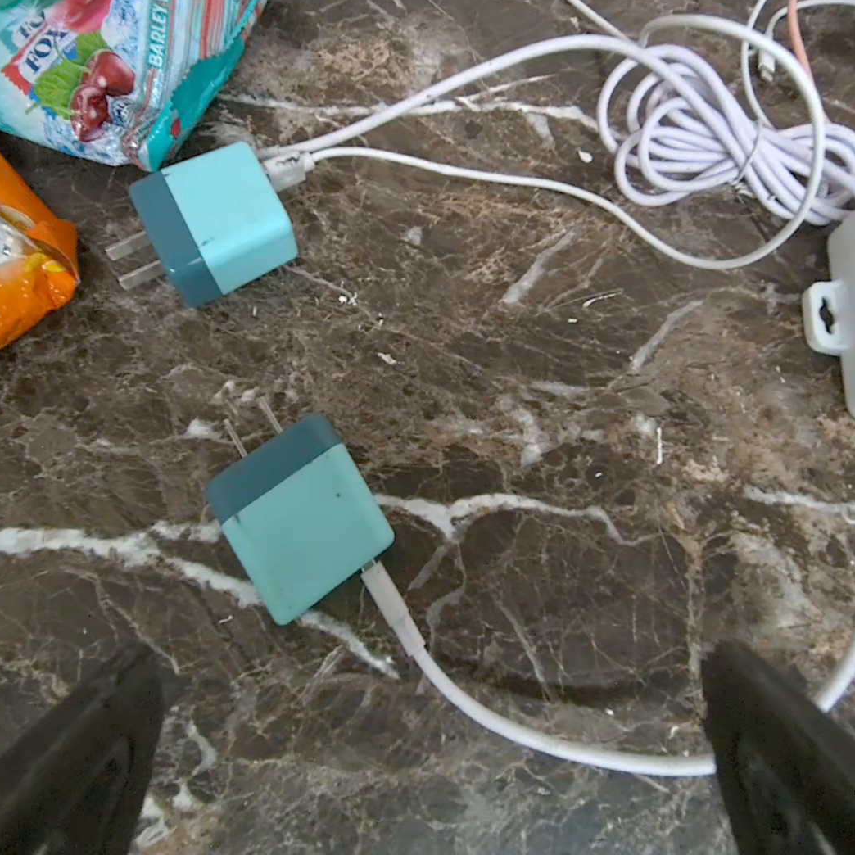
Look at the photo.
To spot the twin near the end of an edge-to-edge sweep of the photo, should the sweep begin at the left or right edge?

right

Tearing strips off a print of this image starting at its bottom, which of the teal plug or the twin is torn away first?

the teal plug

